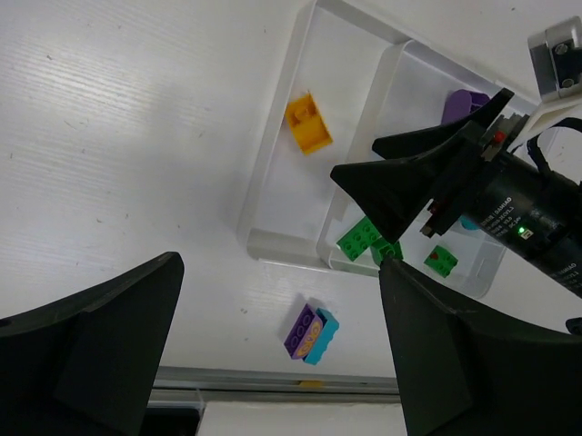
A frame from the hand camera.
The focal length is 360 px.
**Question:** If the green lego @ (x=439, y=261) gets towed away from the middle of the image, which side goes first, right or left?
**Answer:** right

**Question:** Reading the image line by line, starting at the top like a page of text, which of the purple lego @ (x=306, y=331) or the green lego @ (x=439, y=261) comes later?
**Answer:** the purple lego

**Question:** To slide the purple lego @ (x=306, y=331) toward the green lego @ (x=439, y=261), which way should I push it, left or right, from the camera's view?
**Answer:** right

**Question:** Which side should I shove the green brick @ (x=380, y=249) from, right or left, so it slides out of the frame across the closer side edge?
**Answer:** left

